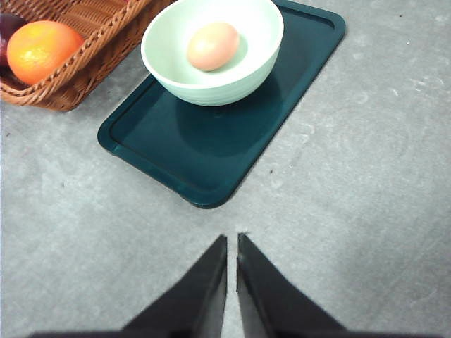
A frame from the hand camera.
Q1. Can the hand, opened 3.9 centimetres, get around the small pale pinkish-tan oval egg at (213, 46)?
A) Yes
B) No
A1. B

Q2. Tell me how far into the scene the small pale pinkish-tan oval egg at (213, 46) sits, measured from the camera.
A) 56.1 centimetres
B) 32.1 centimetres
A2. B

